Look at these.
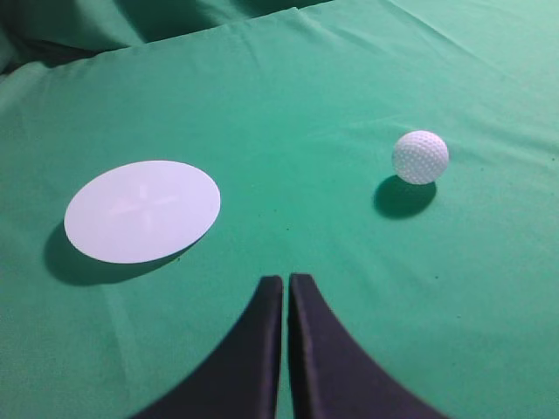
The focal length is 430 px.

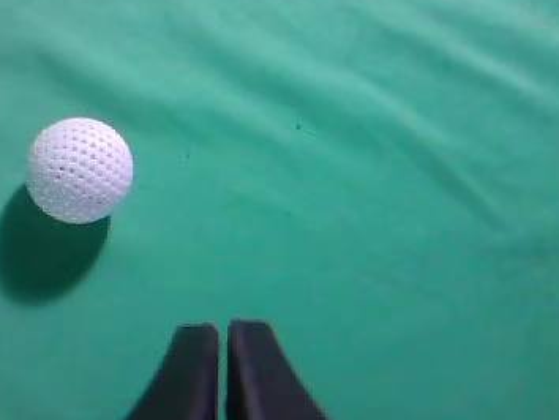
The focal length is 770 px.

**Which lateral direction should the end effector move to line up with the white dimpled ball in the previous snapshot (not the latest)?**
right

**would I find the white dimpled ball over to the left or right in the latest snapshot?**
left

